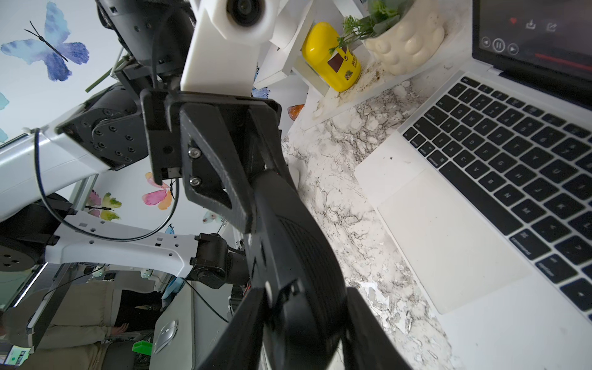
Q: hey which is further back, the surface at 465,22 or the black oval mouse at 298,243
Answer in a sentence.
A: As for the surface at 465,22 and the black oval mouse at 298,243, the farther away is the surface at 465,22.
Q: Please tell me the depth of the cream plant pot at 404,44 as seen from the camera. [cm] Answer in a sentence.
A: The estimated depth of the cream plant pot at 404,44 from the camera is 29.8 centimeters.
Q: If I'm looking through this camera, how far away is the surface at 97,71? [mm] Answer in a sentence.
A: The surface at 97,71 has a depth from the camera of 479 millimeters.
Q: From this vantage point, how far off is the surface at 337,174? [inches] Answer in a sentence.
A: The distance from the camera to the surface at 337,174 is 15.8 inches.
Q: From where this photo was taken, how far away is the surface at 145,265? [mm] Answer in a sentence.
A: Looking through the camera, the surface at 145,265 is about 352 millimeters away.
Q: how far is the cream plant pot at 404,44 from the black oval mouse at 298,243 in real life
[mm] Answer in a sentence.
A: The straight-line distance between the black oval mouse at 298,243 and the cream plant pot at 404,44 is 339 millimeters.
